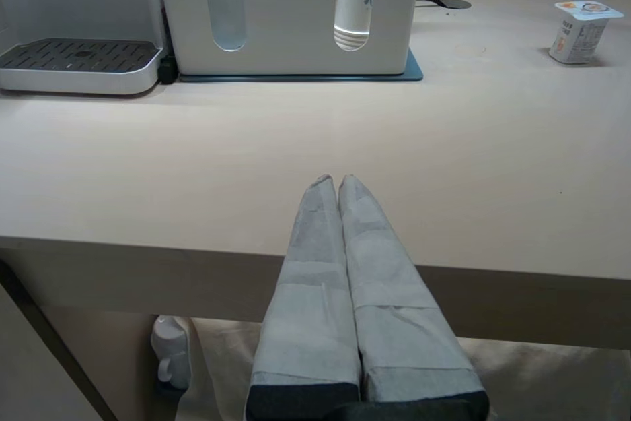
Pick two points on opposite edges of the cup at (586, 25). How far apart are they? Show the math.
Actual size ≈ 7.7 cm
Edges: (581, 64), (590, 1)
Size in pixels = sqrt((590 - 581)^2 + (64 - 1)^2) = 64 px
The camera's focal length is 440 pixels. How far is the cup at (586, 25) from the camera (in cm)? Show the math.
Depth = focal length * actual size / size in pixels = 440 * 7.7 / 64 = 52.9 cm
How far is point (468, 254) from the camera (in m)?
0.324
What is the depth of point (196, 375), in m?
0.676
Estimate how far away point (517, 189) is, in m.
0.381
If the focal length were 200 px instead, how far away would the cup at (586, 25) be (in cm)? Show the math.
Depth = focal length * actual size / size in pixels = 200 * 7.7 / 64 = 24.1 cm
